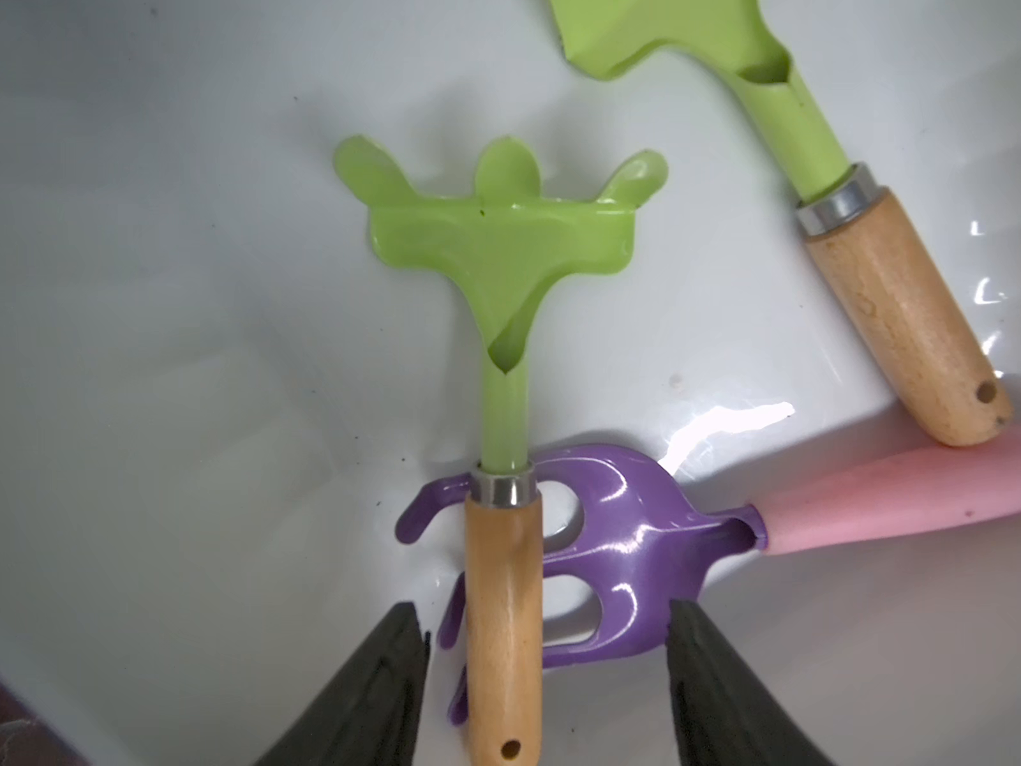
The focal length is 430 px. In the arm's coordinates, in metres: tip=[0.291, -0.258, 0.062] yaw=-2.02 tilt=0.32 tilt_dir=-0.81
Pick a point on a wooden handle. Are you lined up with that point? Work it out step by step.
Wooden handle: at (505, 596)
Spot straight below the gripper: (535, 562)
Error right in the image ≈ -0.009 m
Error up in the image ≈ -0.007 m
Image right, in the arm's axes = (cos(yaw), sin(yaw)) = (cos(-2.02), sin(-2.02)) = (-0.434, -0.901)
Image up, in the arm's axes = (-sin(yaw), cos(yaw)) = (0.901, -0.434)
Move = error right × image right + error up × image up = -0.009 × (-0.434, -0.901) + (-0.007) × (0.901, -0.434) = (-0.002, 0.011) m
Goal = tip + move = (0.291, -0.258) + (-0.002, 0.011) = (0.289, -0.247) m
Length of the move = √((-0.002)² + 0.011²) = 0.011 m
Lined up (within 0.02 m)? 0.011 < 0.02, so yes
